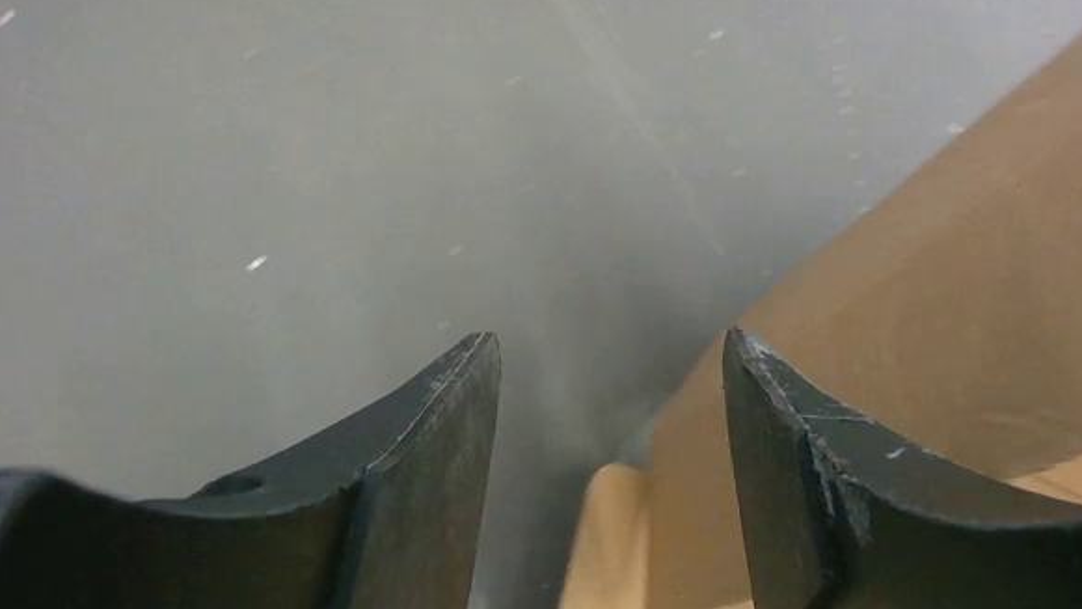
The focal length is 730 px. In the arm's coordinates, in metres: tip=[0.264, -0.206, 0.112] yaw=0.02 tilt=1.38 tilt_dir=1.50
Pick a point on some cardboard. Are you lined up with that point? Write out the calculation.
Cardboard: at (1000, 311)
Going straight down, the gripper lands at: (476, 451)
Offset right in the image ≈ 0.067 m
Offset up in the image ≈ 0.005 m
Image right, in the arm's axes = (cos(yaw), sin(yaw)) = (cos(0.02), sin(0.02)) = (1.000, 0.020)
Image up, in the arm's axes = (-sin(yaw), cos(yaw)) = (-0.020, 1.000)
Move = offset right * image right + offset up * image up = 0.067 * (1.000, 0.020) + 0.005 * (-0.020, 1.000) = (0.067, 0.006) m
New position = tip + move = (0.264, -0.206) + (0.067, 0.006) = (0.331, -0.200) m
Distance to move = sqrt(0.067^2 + 0.006^2) = 0.067 m
Lined up (within 0.02 m)? 0.067 >= 0.02, so no
